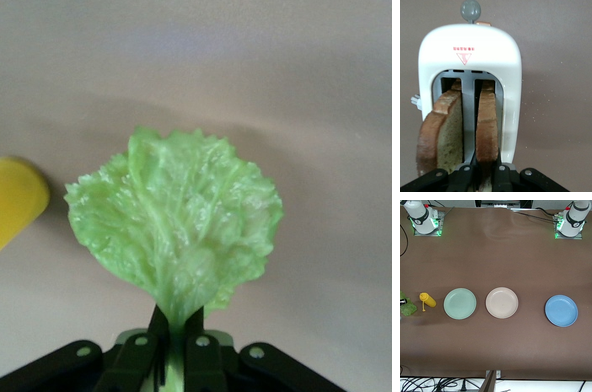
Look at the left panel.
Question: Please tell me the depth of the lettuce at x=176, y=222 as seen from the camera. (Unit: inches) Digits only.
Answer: 5.4

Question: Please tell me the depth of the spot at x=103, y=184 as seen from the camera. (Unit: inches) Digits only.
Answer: 5.7

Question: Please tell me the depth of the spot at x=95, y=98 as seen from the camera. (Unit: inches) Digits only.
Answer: 7.6

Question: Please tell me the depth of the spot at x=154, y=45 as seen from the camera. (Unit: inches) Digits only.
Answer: 6.8

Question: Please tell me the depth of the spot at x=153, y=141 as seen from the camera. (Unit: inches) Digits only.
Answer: 5.6

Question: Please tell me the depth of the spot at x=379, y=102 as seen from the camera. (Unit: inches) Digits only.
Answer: 6.5

